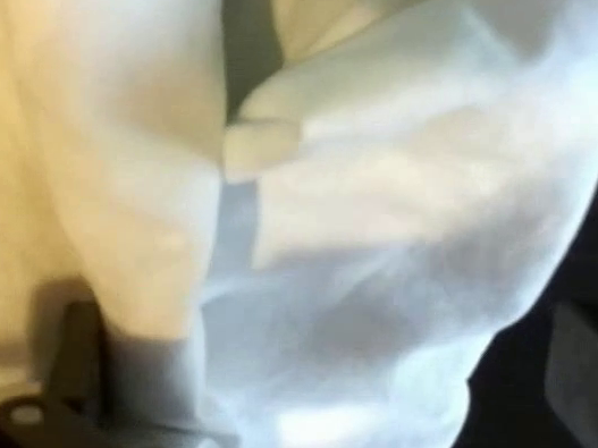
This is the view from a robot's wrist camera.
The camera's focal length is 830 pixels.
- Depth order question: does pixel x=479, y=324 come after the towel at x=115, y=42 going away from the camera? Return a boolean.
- True
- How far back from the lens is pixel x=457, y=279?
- 0.170m.
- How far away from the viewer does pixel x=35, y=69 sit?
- 0.133m.
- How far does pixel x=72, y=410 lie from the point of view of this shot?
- 0.115m.
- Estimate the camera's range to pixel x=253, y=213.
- 0.155m.
